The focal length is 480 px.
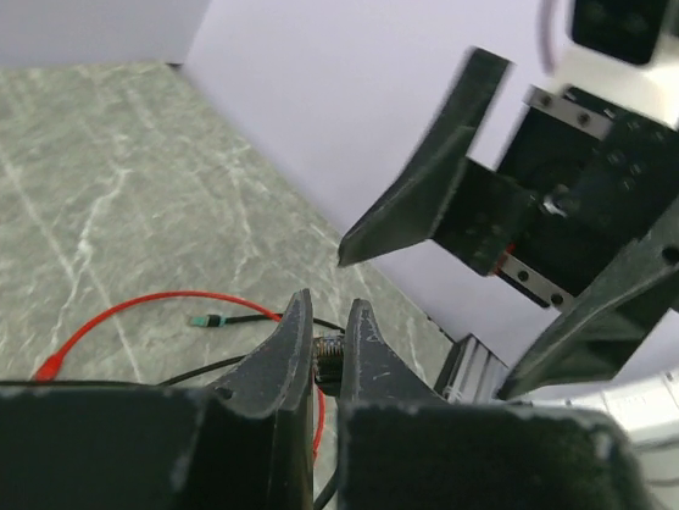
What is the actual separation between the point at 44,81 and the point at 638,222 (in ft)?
2.362

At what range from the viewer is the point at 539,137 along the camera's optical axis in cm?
23.1

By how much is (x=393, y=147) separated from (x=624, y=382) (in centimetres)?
53.1

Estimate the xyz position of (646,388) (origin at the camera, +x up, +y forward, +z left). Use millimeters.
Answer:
(-137, 473, -315)

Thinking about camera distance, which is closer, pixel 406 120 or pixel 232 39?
pixel 406 120

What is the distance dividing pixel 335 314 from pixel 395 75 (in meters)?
0.663

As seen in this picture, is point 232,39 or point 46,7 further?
point 232,39

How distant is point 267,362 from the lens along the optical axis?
0.306 ft

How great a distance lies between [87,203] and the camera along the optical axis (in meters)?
0.562

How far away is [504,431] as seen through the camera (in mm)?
32

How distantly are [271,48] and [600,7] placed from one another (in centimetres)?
67.4

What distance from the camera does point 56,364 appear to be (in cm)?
42.8

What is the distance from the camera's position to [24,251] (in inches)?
19.08

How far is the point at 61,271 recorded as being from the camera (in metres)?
0.494

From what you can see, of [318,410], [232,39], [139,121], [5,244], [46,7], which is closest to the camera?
[318,410]

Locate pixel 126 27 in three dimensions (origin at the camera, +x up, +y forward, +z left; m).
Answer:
(0.341, 0.719, 0.319)

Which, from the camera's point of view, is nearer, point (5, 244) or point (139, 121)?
point (5, 244)

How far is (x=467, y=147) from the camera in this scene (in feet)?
0.746

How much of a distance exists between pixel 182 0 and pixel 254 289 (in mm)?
484

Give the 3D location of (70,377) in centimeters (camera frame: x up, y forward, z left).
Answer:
(-11.1, 43.8, 24.3)

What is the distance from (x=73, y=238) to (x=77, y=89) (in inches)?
10.50

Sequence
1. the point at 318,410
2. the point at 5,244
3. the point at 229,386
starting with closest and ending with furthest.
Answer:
1. the point at 318,410
2. the point at 229,386
3. the point at 5,244

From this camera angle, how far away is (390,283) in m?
0.809
